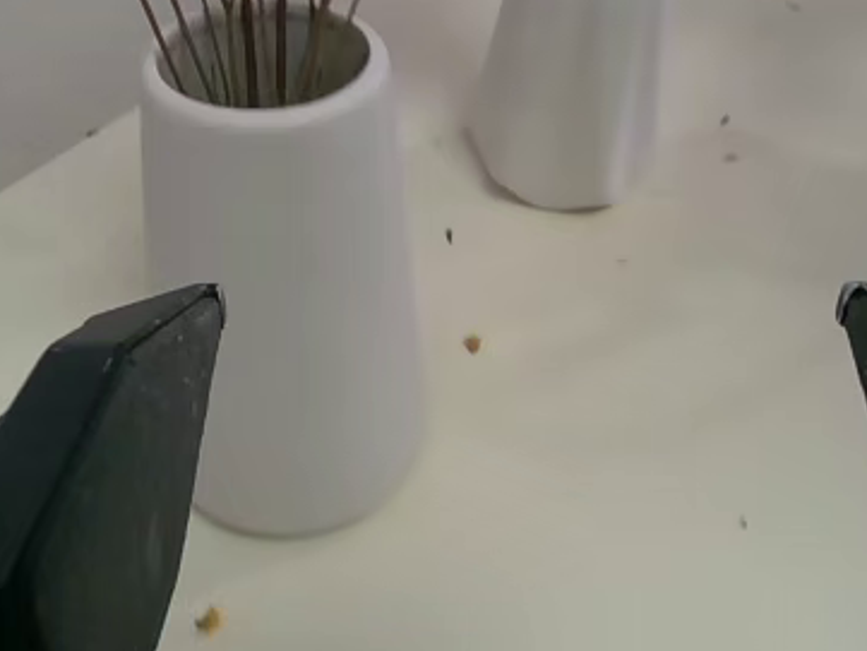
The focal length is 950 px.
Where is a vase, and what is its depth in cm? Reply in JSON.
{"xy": [565, 104], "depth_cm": 35.3}
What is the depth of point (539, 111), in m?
0.358
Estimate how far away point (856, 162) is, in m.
0.419
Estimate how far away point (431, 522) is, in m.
0.278
